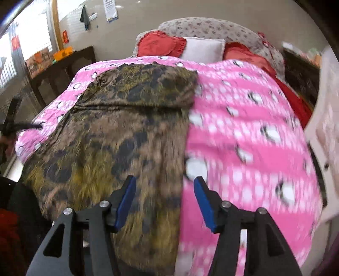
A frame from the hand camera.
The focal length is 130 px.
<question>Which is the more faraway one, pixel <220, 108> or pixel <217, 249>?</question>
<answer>Pixel <220, 108>, by depth.</answer>
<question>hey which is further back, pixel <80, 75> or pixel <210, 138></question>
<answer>Pixel <80, 75> is deeper.</answer>
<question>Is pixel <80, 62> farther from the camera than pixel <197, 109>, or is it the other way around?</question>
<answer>It would be pixel <80, 62>.</answer>
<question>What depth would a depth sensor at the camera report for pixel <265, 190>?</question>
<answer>Around 166 millimetres.</answer>
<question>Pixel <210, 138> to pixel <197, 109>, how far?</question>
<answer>100 millimetres or so.</answer>
